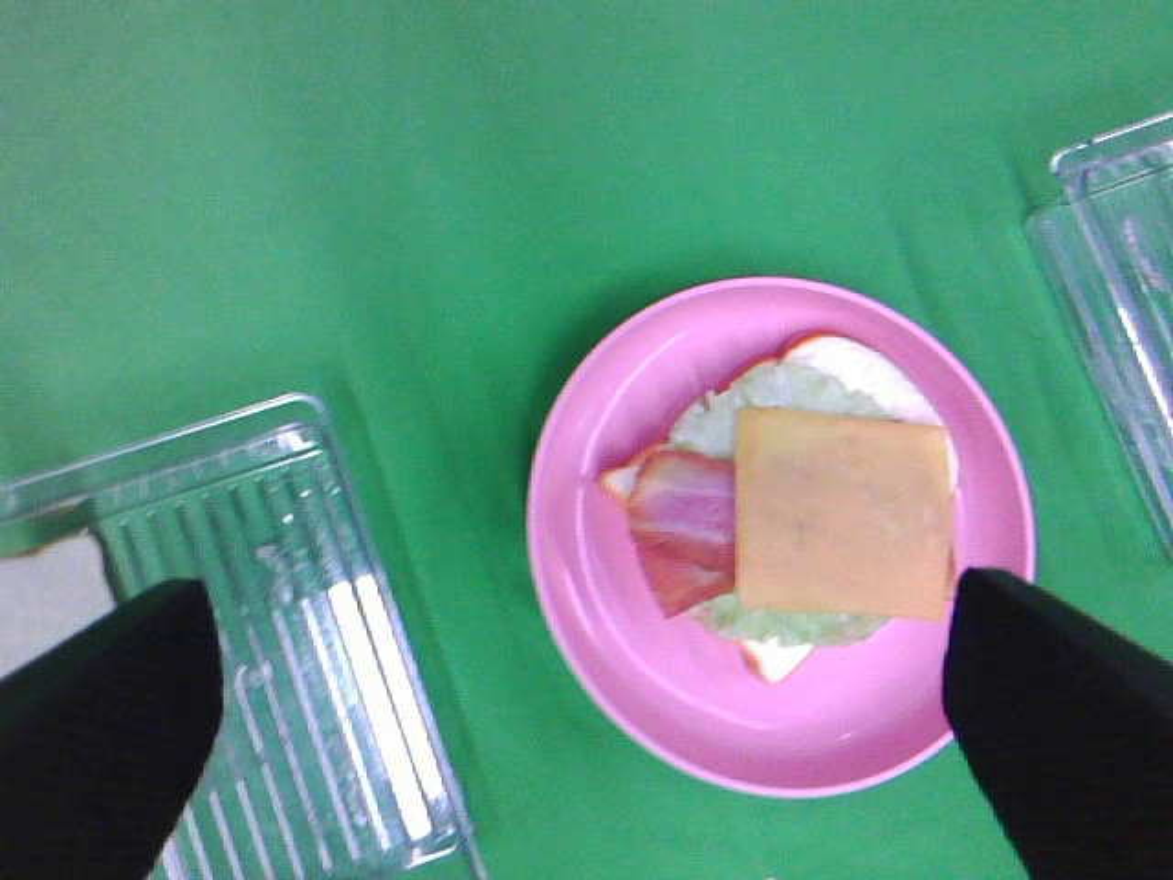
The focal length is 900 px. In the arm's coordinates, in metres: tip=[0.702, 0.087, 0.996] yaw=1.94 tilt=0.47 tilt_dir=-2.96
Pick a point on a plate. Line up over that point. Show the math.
Plate: pixel (856, 715)
Going straight down, the gripper lands at: (509, 534)
Error right in the picture ~ 0.146 m
Error up in the picture ~ -0.072 m
Picture right, in the arm's axes = (cos(yaw), sin(yaw)) = (cos(1.94), sin(1.94)) = (-0.361, 0.933)
Picture up, in the arm's axes = (-sin(yaw), cos(yaw)) = (-0.933, -0.361)
Move = error right * picture right + error up * picture up = 0.146 * (-0.361, 0.933) + (-0.072) * (-0.933, -0.361) = (0.014, 0.162) m
New position = tip + move = (0.702, 0.087) + (0.014, 0.162) = (0.716, 0.249) m
Distance to move = sqrt(0.014**2 + 0.162**2) = 0.163 m
Already lined up (within 0.02 m)? 0.163 >= 0.02, so no
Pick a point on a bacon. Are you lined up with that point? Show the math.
Bacon: pixel (682, 521)
Going straight down, the gripper lands at: (509, 534)
Error right in the picture ~ 0.067 m
Error up in the picture ~ 0.007 m
Picture right, in the arm's axes = (cos(yaw), sin(yaw)) = (cos(1.94), sin(1.94)) = (-0.361, 0.933)
Picture up, in the arm's axes = (-sin(yaw), cos(yaw)) = (-0.933, -0.361)
Move = error right * picture right + error up * picture up = 0.067 * (-0.361, 0.933) + 0.007 * (-0.933, -0.361) = (-0.031, 0.060) m
New position = tip + move = (0.702, 0.087) + (-0.031, 0.060) = (0.671, 0.147) m
Distance to move = sqrt((-0.031)**2 + 0.060**2) = 0.068 m
Lined up (within 0.02 m)? 0.068 >= 0.02, so no
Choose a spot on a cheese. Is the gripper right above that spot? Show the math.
Cheese: pixel (845, 495)
Going straight down, the gripper lands at: (509, 534)
Error right in the picture ~ 0.133 m
Error up in the picture ~ 0.018 m
Picture right, in the arm's axes = (cos(yaw), sin(yaw)) = (cos(1.94), sin(1.94)) = (-0.361, 0.933)
Picture up, in the arm's axes = (-sin(yaw), cos(yaw)) = (-0.933, -0.361)
Move = error right * picture right + error up * picture up = 0.133 * (-0.361, 0.933) + 0.018 * (-0.933, -0.361) = (-0.065, 0.118) m
New position = tip + move = (0.702, 0.087) + (-0.065, 0.118) = (0.637, 0.205) m
Distance to move = sqrt((-0.065)**2 + 0.118**2) = 0.135 m
Lined up (within 0.02 m)? 0.135 >= 0.02, so no
